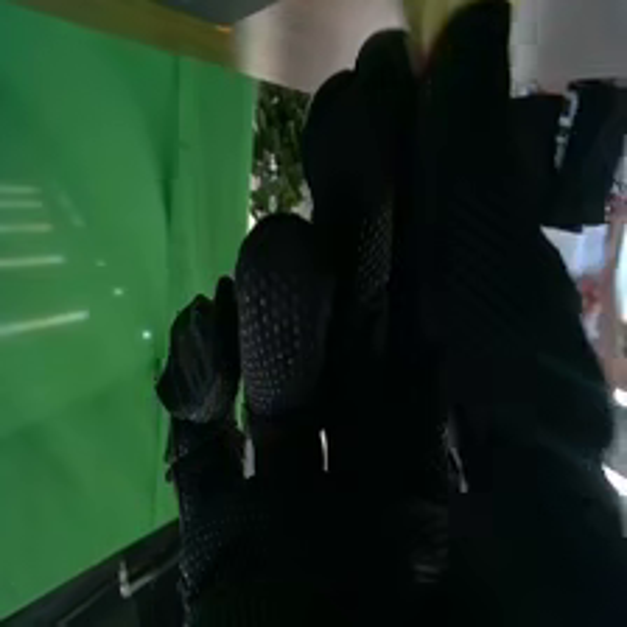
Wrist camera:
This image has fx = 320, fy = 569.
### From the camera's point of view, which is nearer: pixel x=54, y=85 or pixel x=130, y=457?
pixel x=54, y=85

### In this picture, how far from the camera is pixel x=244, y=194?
~138.5 cm

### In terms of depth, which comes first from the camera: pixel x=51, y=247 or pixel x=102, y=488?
pixel x=51, y=247

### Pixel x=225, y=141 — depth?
~127.8 cm

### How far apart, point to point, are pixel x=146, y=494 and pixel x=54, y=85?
~86.3 cm

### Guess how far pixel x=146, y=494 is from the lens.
~126.5 cm

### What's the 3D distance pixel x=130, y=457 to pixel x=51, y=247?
~49.9 cm

